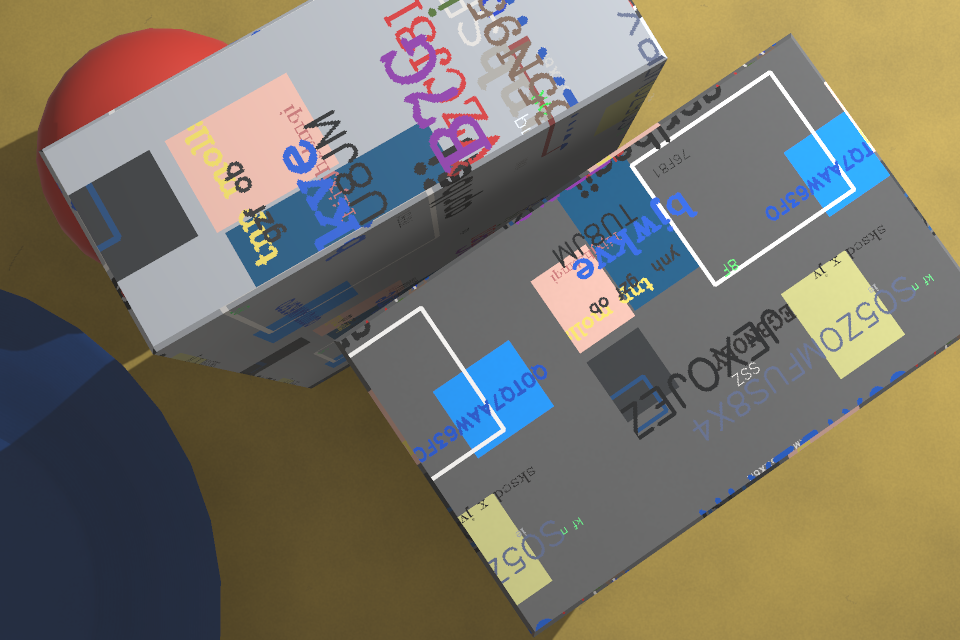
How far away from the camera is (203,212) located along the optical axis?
175mm

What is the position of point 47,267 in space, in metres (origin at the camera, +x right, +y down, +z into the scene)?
(-0.134, -0.016, 0.357)

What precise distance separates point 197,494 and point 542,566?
16.2 cm

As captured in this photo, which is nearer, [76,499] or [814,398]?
[814,398]

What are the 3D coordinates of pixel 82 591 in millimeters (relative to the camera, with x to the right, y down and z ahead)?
(-118, 81, 344)

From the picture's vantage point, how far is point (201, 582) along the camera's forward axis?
0.326m

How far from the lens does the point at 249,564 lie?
35.0 centimetres

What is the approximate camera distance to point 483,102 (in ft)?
0.582

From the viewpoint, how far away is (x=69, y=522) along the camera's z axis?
0.346 meters

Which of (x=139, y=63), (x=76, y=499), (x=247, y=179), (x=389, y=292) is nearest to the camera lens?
(x=247, y=179)

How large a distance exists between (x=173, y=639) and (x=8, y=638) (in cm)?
5.4

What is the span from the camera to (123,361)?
1.164 feet

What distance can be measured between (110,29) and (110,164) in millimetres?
208

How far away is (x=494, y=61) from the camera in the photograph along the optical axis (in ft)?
0.584

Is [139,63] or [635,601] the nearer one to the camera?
[139,63]

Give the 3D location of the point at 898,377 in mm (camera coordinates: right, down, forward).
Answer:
(71, 10, 196)

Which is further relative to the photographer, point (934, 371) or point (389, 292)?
point (934, 371)

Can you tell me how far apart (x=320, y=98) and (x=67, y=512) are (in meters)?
0.217

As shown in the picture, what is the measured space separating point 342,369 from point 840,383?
18.6 centimetres

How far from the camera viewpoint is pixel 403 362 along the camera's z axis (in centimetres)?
19.6

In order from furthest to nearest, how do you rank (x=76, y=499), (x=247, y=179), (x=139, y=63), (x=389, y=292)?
(x=76, y=499), (x=139, y=63), (x=389, y=292), (x=247, y=179)

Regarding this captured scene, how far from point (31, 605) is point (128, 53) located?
0.166m

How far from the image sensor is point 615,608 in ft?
1.148
